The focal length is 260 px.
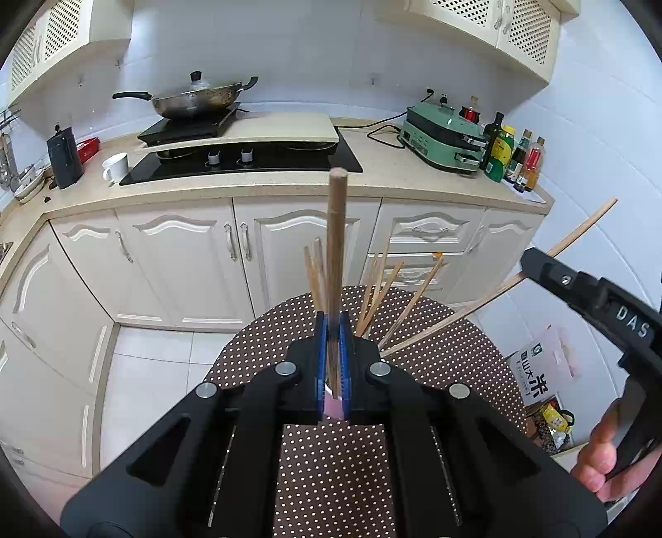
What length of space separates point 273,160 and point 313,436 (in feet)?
2.190

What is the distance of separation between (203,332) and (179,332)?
133 millimetres

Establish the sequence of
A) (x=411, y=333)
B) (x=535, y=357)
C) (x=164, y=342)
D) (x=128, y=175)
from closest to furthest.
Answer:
(x=411, y=333) → (x=128, y=175) → (x=535, y=357) → (x=164, y=342)

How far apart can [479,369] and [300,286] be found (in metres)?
0.651

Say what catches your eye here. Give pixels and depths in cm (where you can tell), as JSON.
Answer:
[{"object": "dotted table", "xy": [450, 364], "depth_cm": 38.9}, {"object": "chopstick", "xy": [336, 248]}]

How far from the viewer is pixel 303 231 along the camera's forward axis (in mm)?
725

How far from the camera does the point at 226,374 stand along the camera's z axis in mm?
341

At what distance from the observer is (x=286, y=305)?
454 mm

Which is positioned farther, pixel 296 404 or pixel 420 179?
pixel 420 179

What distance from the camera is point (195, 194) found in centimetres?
57.1

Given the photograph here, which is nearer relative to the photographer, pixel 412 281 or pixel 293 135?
pixel 293 135

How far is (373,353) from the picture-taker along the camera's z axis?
3.38 inches

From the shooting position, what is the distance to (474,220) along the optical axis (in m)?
0.788

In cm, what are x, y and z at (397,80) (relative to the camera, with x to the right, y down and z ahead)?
(28.7, -77.7, 91.1)

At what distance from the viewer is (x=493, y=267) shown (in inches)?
39.89

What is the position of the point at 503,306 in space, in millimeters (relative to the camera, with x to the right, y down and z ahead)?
(895, 263, 1106)

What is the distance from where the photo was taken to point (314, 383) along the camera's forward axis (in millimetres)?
73

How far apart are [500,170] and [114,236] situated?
55.86 inches
